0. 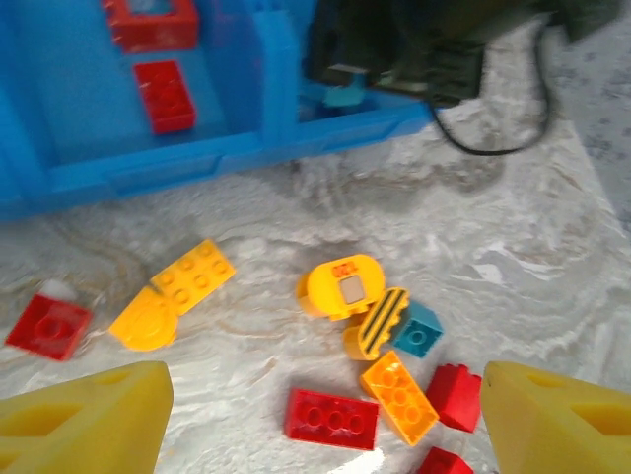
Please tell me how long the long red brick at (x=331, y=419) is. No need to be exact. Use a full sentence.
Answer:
From one end to the other, the long red brick at (x=331, y=419) is roughly 67 millimetres.
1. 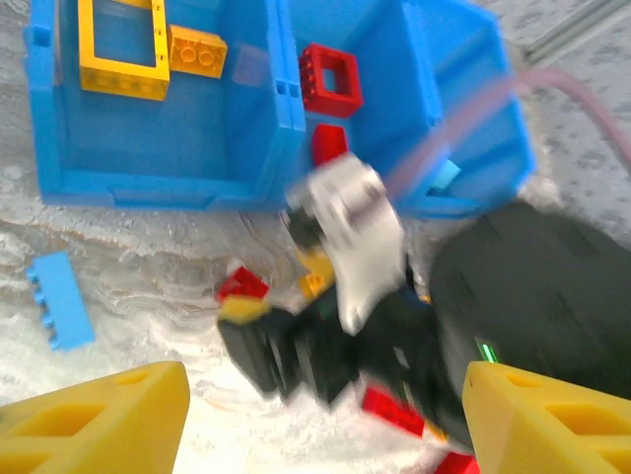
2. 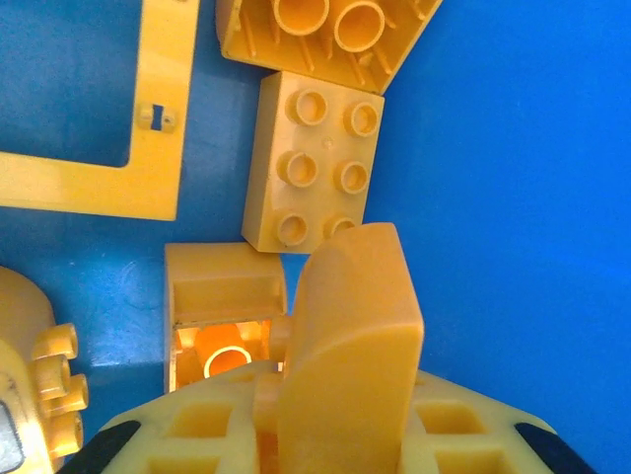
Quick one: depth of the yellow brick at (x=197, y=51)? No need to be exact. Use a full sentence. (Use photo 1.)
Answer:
Relative to the camera, the yellow brick at (x=197, y=51) sits at a depth of 350 millimetres.
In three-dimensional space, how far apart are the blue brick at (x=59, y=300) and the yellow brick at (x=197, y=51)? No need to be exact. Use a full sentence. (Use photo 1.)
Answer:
The straight-line distance between the blue brick at (x=59, y=300) and the yellow brick at (x=197, y=51) is 240 millimetres.
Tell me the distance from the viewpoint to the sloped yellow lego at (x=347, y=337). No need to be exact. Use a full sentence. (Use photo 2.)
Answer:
The camera's distance to the sloped yellow lego at (x=347, y=337) comes out to 52 millimetres.
